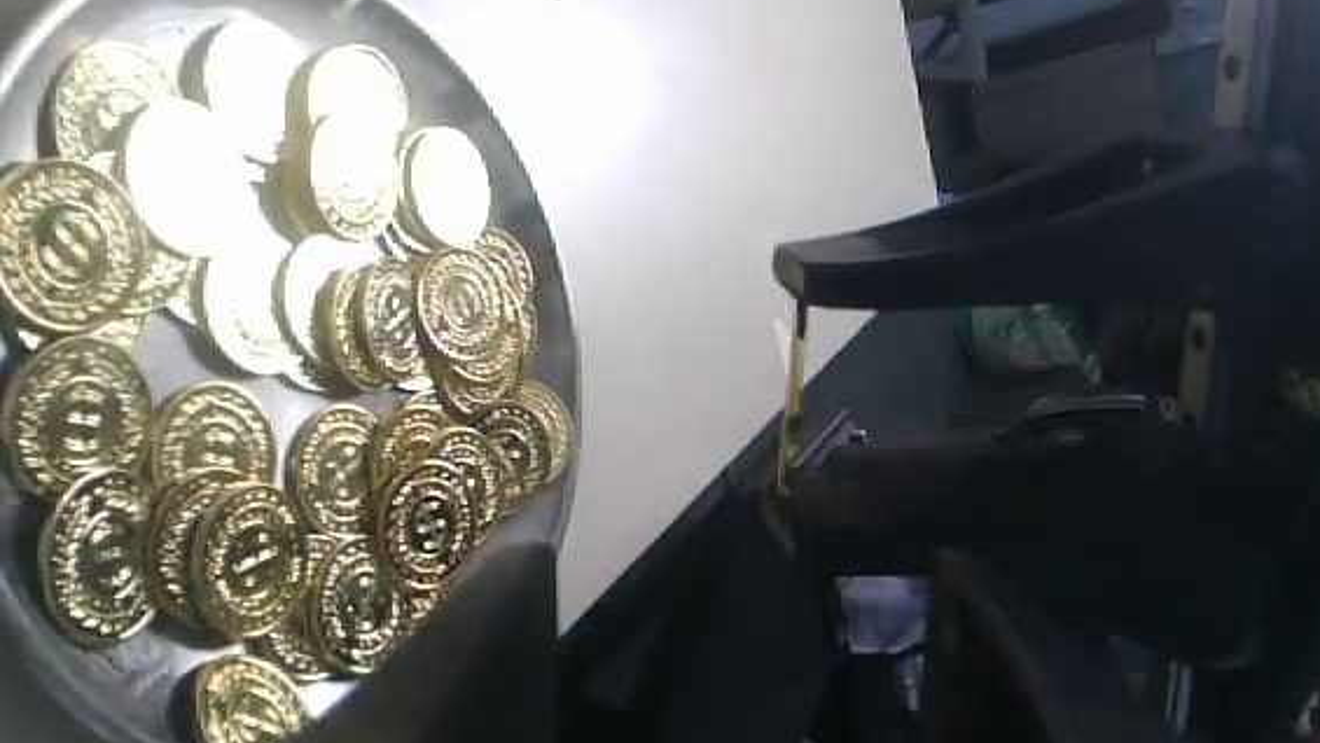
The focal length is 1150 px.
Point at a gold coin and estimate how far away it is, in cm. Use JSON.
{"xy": [96, 594], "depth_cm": 22.6}
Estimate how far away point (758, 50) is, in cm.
60.5
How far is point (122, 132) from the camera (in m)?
0.246
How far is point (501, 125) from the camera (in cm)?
35.4
